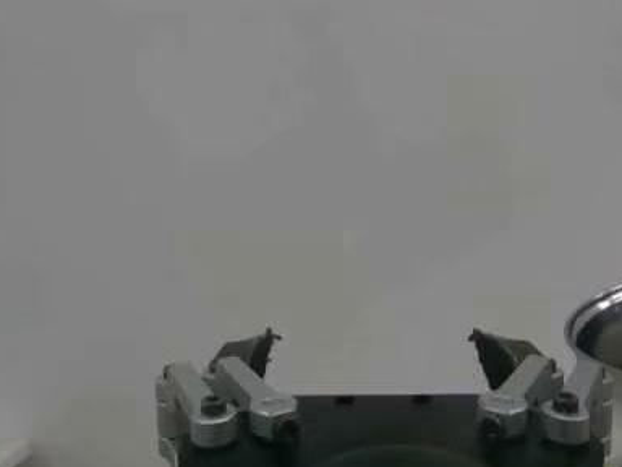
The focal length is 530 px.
camera range to the spot at (423,211) (meters):
0.664
depth of the spot at (436,153) (meters):
0.653
the spot at (110,197) z-depth (meters):
0.677
the spot at (196,320) distance from lens (meters):
0.697
